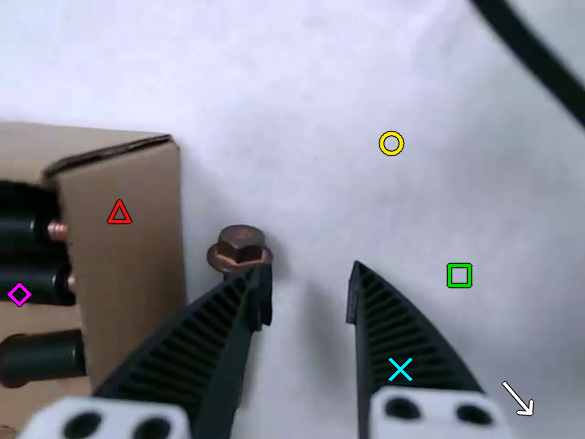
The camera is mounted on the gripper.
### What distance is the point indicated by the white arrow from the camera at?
14.0 cm

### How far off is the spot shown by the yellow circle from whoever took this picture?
12.4 cm

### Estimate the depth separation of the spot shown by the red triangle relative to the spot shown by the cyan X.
2.0 cm

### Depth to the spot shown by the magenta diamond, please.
14.7 cm

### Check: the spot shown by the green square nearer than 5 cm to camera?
no

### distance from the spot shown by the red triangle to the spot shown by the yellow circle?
8.0 cm

